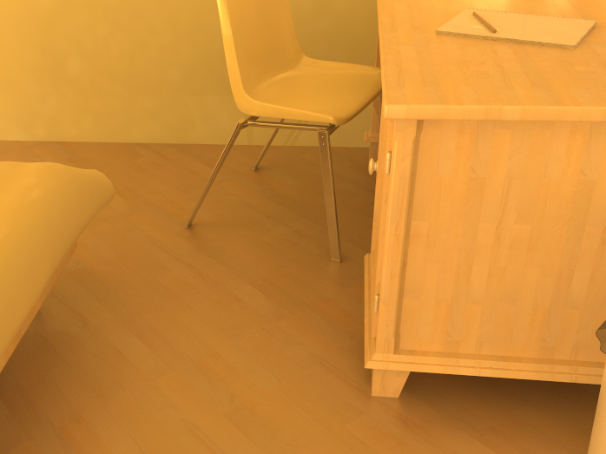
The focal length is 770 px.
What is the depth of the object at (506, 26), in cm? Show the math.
Opposite edges: (448, 21), (587, 34)
True size ≈ 32.0 cm
Size in the image = √((587 − 448)² + (34 − 21)²) = 140 px
Distance = focal length × true size / size in the image = 770 × 32.0 / 140 = 176.0 cm
